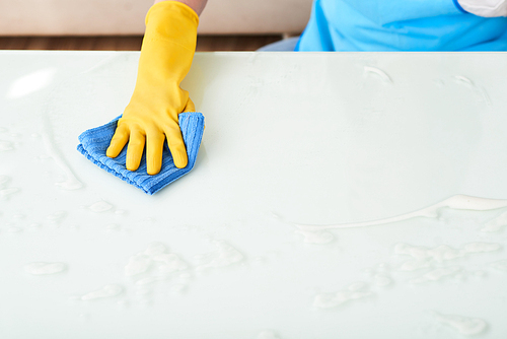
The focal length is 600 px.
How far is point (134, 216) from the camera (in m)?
0.86
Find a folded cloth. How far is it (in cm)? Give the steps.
Position in the image: (141, 176)
Edges: (78, 150), (198, 149)
Span in pixels = √((198 - 78)² + (150 - 149)²) = 120 px
True span ≈ 18.5 cm
Depth = focal length · true span / span in pixels = 600 · 18.5 / 120 = 92.5 cm
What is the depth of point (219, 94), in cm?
105.7
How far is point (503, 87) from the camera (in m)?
1.05
